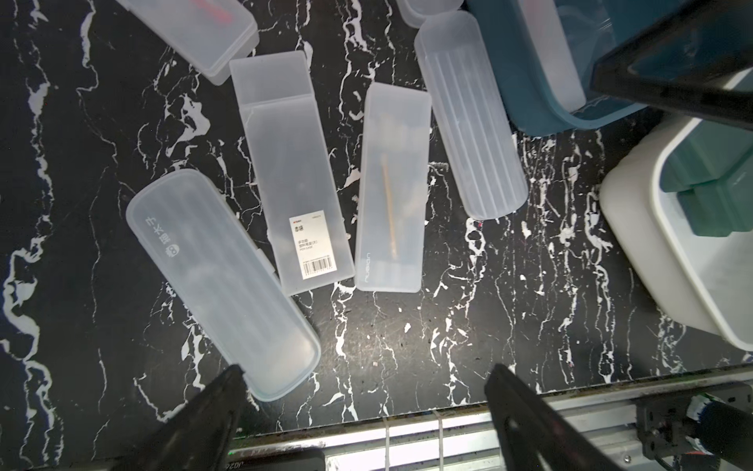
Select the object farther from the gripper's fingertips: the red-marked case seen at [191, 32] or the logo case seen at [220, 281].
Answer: red-marked case
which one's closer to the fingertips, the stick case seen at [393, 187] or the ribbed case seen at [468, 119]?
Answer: stick case
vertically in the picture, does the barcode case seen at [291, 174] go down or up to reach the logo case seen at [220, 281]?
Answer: down
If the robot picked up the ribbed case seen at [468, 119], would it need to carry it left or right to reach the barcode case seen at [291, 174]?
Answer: left
